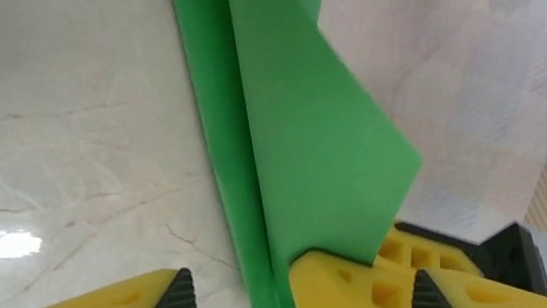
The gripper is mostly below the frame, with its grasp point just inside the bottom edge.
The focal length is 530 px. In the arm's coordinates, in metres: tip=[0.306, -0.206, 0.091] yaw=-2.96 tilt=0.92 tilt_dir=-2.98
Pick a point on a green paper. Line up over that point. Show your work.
Green paper: pixel (266, 121)
Spot straight below the gripper: (69, 157)
Offset right in the picture ~ 0.046 m
Offset up in the picture ~ -0.001 m
Picture right, in the arm's axes = (cos(yaw), sin(yaw)) = (cos(-2.96), sin(-2.96)) = (-0.984, -0.181)
Picture up, in the arm's axes = (-sin(yaw), cos(yaw)) = (0.181, -0.984)
Move = offset right * picture right + offset up * picture up = 0.046 * (-0.984, -0.181) + (-0.001) * (0.181, -0.984) = (-0.045, -0.007) m
Goal = tip + move = (0.306, -0.206) + (-0.045, -0.007) = (0.261, -0.213) m
Length of the move = sqrt((-0.045)**2 + (-0.007)**2) = 0.046 m
Lined up before the move (within 0.02 m)? 0.046 >= 0.02, so no
